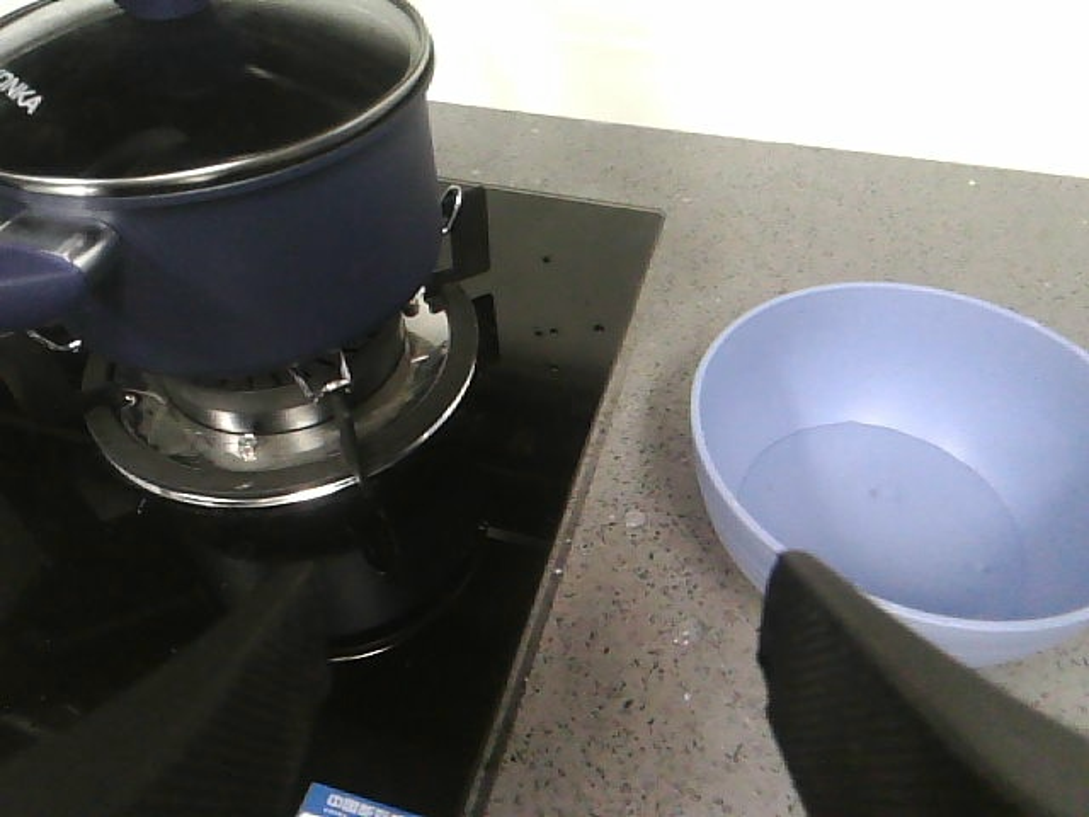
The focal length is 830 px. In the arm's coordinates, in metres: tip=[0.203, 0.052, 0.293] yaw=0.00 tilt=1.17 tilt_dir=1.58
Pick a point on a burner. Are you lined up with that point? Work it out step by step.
Burner: pixel (244, 441)
Where the gripper would land, going straight down: below the picture
Offset right in the picture: about -0.134 m
Offset up in the picture: about 0.182 m
Picture right, in the arm's axes = (cos(yaw), sin(yaw)) = (cos(0.00), sin(0.00)) = (1.000, 0.000)
Picture up, in the arm's axes = (-sin(yaw), cos(yaw)) = (0.000, 1.000)
Move = offset right * picture right + offset up * picture up = -0.134 * (1.000, 0.000) + 0.182 * (0.000, 1.000) = (-0.134, 0.182) m
Target = tip + move = (0.203, 0.052) + (-0.134, 0.182) = (0.069, 0.234) m
Distance to move = sqrt((-0.134)^2 + 0.182^2) = 0.226 m
Lined up (within 0.02 m)? 0.226 >= 0.02, so no
